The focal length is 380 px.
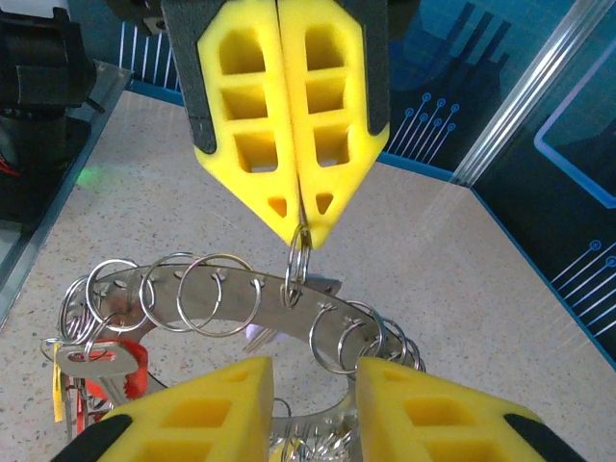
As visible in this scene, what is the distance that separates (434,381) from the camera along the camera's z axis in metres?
0.075

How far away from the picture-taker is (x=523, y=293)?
580mm

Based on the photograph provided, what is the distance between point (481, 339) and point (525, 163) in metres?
0.472

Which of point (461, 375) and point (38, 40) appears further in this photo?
point (461, 375)

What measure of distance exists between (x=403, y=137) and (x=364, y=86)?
0.768m

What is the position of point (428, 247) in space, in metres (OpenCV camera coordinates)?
(0.182, 0.020, 0.575)

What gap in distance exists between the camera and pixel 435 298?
48.3 cm

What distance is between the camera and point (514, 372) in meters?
0.435

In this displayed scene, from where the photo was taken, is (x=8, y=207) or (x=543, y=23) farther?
(x=543, y=23)

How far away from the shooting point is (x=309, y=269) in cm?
43.4

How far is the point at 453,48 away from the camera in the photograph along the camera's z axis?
0.704 m

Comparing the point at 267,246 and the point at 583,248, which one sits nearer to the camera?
the point at 267,246

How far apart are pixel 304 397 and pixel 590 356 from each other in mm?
448

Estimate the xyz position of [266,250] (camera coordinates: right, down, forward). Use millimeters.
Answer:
(-49, 18, 430)

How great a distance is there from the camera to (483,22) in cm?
68.0

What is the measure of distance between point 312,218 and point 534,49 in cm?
84.0

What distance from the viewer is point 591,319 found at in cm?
59.6
